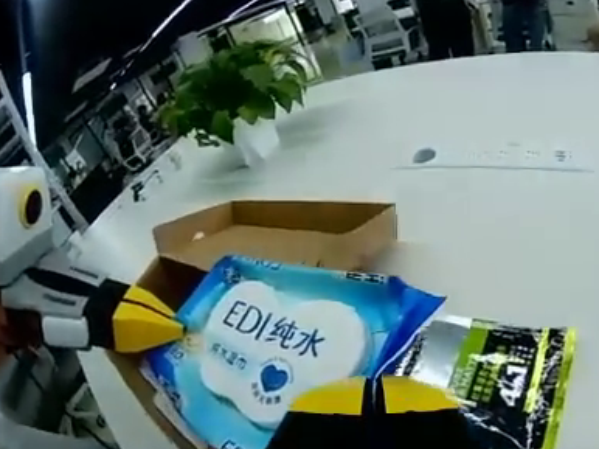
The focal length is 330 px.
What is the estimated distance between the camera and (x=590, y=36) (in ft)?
4.81

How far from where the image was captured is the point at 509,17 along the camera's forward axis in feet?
5.94

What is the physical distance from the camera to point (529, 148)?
37.1 centimetres

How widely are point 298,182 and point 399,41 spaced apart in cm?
292.2

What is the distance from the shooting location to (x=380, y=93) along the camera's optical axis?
2.662 feet

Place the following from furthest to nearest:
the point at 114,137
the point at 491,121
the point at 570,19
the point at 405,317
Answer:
the point at 114,137 → the point at 570,19 → the point at 491,121 → the point at 405,317

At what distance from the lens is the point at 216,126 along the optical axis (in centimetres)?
64.4

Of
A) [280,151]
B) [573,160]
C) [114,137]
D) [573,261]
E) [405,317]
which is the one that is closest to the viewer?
[405,317]

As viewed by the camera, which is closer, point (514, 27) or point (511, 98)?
point (511, 98)

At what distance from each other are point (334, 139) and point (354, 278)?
0.58m

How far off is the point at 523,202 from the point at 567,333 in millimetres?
178

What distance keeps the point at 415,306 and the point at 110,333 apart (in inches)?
6.91

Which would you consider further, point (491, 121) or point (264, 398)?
point (491, 121)

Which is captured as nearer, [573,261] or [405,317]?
[405,317]

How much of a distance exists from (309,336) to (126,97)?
7.00 m

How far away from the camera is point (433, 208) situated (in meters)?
0.38

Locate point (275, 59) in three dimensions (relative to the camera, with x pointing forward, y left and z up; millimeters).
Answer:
(691, 71, 377)

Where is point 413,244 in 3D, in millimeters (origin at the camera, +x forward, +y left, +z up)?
(351, -127, -23)

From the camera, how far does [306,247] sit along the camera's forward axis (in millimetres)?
387

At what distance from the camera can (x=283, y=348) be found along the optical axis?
151 millimetres

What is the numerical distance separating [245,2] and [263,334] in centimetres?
683.8

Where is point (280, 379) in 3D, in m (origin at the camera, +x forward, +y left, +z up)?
(0.140, 0.012, -0.071)

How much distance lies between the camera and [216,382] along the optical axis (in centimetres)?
15.7
